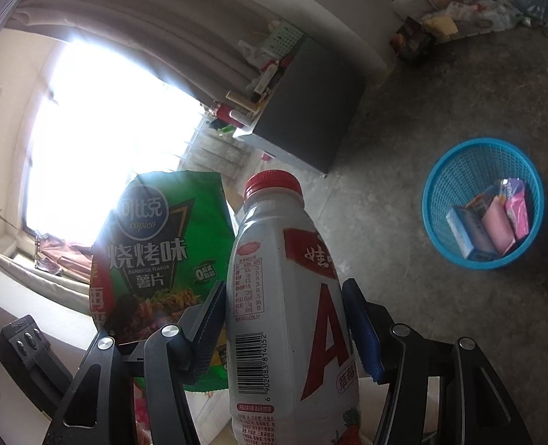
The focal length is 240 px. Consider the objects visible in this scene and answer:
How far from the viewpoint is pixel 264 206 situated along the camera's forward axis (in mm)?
129

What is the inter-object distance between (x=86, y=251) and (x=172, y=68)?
1.691 metres

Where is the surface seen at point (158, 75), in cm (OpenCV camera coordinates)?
(-56.8, -70.6, 87.2)

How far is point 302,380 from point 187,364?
42 millimetres

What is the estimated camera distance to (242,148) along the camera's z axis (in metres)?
2.200

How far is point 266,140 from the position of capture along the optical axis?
91.0cm

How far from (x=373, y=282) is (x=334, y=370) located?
679mm

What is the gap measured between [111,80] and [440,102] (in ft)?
8.141

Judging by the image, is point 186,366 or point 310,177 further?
point 310,177

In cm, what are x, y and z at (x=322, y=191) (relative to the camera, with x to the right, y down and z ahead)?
(22.0, -14.2, 104.5)

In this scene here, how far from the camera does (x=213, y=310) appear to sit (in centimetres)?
9.8

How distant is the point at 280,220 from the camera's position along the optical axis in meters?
0.116

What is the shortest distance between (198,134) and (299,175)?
4.100 ft

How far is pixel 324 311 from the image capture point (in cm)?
8.9

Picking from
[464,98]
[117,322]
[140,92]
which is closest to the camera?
[117,322]

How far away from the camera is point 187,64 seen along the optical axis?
2.916 ft

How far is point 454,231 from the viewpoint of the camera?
362mm

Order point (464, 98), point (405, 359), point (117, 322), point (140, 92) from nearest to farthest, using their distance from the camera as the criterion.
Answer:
point (405, 359) < point (117, 322) < point (464, 98) < point (140, 92)

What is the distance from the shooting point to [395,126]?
773 mm

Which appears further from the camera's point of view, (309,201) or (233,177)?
(233,177)

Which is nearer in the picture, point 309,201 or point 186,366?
point 186,366

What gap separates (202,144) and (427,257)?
2.031m

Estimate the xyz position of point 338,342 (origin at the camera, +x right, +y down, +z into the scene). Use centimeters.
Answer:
(2.6, 4.8, 8.4)
